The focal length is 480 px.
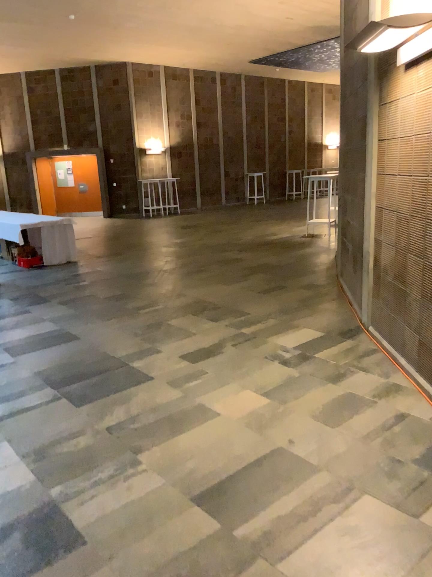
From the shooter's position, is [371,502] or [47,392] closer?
[371,502]

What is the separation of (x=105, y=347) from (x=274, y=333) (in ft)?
4.73

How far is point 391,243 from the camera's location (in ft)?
11.5

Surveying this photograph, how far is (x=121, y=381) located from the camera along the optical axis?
3.37m

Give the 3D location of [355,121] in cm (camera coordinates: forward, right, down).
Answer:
(439, 128, -147)

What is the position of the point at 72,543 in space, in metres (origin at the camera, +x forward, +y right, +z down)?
(1.92, -0.57, 1.04)

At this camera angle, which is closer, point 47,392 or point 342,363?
point 47,392

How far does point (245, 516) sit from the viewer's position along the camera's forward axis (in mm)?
2020

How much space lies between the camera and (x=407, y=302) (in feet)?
10.4

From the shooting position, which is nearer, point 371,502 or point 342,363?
point 371,502

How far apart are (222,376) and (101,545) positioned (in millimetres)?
1602

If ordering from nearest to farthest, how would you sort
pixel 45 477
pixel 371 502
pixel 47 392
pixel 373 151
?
pixel 371 502 → pixel 45 477 → pixel 47 392 → pixel 373 151

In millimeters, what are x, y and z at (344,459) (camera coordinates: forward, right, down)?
(2371, 638, 875)

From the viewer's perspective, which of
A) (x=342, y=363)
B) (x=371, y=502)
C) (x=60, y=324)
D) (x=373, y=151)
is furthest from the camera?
(x=60, y=324)

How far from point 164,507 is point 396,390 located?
1704 millimetres

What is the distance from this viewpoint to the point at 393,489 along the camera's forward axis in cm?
215

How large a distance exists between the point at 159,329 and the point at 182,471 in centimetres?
214

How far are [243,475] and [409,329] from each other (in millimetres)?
1533

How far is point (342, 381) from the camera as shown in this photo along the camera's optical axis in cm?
322

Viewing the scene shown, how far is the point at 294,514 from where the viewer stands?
2018mm

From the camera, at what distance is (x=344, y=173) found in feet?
15.8

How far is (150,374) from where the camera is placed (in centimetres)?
346

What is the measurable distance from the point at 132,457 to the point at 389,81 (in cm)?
303
